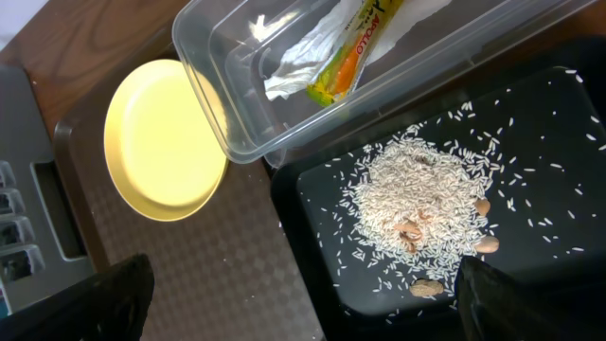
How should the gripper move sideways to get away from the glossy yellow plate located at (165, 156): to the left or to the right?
right
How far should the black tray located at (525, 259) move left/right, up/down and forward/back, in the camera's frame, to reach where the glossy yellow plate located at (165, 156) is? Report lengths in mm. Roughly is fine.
346 left, 88 up, 127 forward
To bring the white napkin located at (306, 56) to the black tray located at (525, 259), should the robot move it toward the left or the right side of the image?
right
